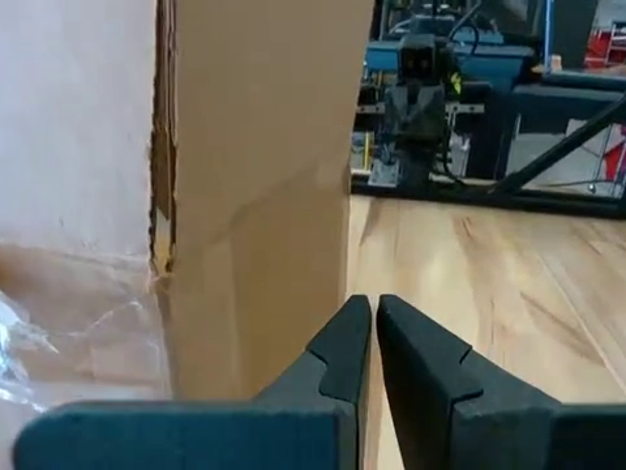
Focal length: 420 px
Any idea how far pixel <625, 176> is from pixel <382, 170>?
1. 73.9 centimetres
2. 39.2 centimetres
2
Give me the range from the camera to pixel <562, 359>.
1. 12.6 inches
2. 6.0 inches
1
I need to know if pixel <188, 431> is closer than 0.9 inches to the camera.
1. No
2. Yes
1
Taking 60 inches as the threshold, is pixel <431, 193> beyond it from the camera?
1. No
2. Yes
1
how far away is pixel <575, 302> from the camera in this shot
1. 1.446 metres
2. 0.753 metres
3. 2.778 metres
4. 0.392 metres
4
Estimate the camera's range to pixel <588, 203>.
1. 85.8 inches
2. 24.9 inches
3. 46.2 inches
2
